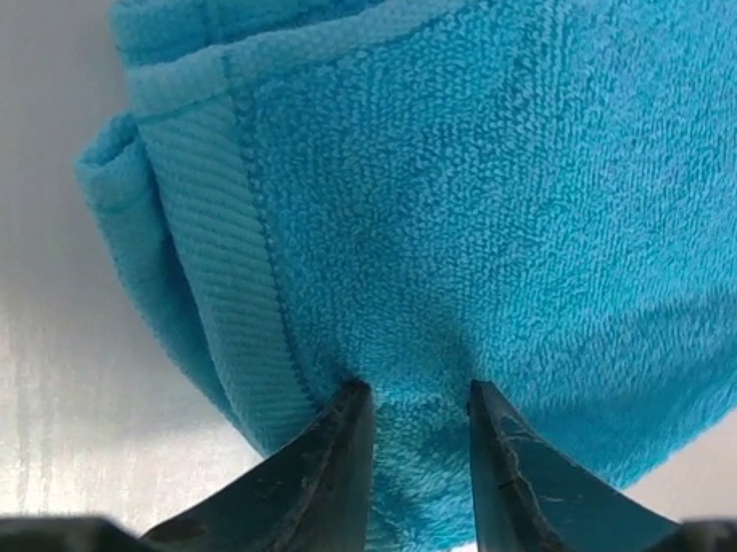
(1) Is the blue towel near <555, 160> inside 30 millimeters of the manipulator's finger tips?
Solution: no
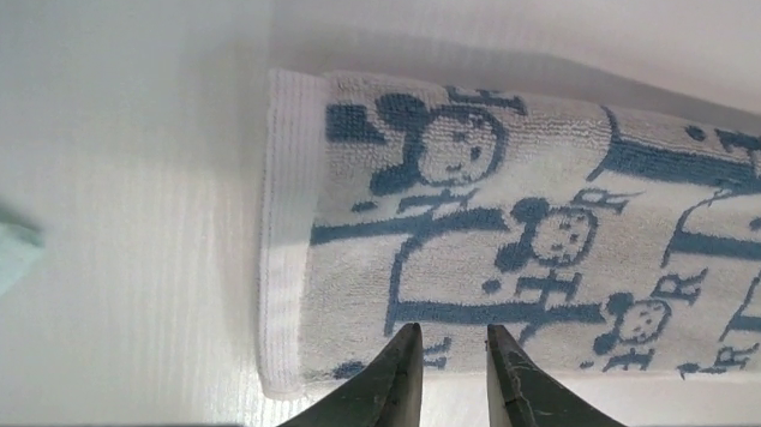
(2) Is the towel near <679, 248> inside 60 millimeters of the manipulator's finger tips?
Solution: no
